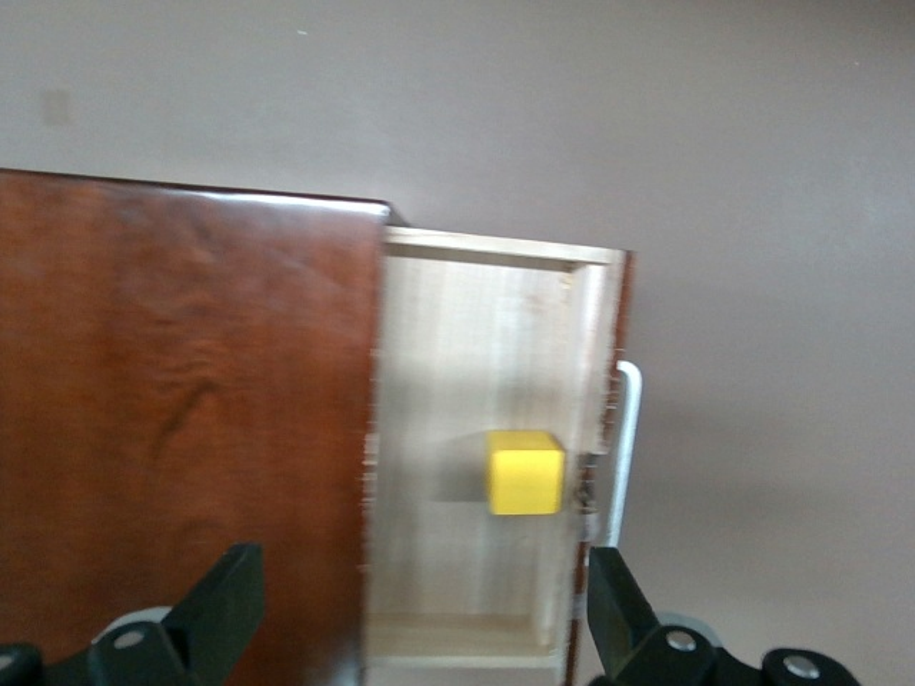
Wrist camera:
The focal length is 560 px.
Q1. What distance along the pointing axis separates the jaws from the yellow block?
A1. 23.2 centimeters

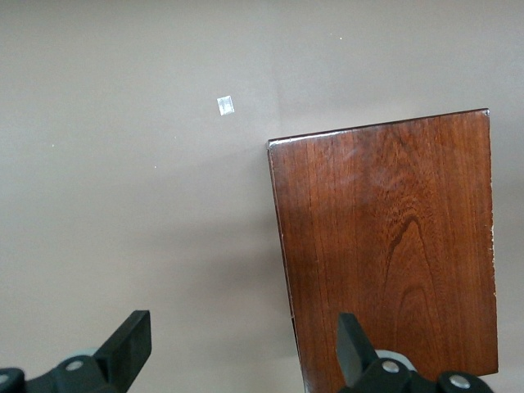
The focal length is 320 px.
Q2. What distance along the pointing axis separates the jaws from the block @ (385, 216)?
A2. 21.4 centimeters

